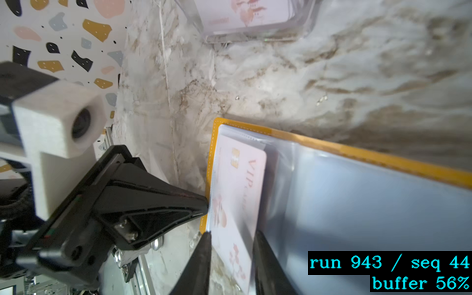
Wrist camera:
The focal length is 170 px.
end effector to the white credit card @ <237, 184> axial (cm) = 2.6
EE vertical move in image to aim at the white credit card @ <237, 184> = up
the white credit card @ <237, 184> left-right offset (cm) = right by 0.5
